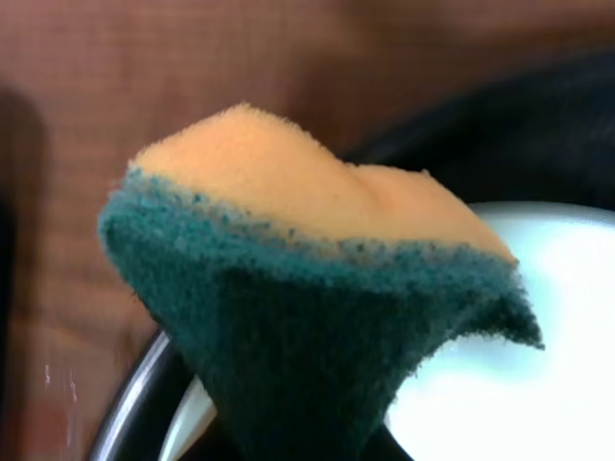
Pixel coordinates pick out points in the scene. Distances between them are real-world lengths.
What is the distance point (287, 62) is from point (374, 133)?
0.120 feet

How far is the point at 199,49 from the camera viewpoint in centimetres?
13.5

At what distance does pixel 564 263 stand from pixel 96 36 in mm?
163

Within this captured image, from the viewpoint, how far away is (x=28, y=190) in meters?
0.137

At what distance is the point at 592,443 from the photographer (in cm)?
12.0

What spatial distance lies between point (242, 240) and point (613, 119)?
0.118 meters

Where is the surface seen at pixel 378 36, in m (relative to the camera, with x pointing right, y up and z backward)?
(0.022, 0.061, -0.131)

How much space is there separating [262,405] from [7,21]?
0.518 ft

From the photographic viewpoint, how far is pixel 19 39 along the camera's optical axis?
13.9 centimetres

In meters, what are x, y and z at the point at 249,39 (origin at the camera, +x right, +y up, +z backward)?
(-0.019, 0.062, -0.134)

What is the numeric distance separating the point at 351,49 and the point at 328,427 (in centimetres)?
11.1

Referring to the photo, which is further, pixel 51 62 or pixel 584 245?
pixel 51 62

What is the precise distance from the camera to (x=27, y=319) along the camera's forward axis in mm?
136

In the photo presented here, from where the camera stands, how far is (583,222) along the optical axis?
117 millimetres

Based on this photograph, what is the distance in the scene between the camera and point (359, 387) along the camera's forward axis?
0.062m

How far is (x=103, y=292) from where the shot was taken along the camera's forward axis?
5.31 inches

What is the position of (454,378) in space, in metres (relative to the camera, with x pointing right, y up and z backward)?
(0.043, -0.044, -0.124)

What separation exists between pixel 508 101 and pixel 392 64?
3.6 cm

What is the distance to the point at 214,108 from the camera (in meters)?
0.134
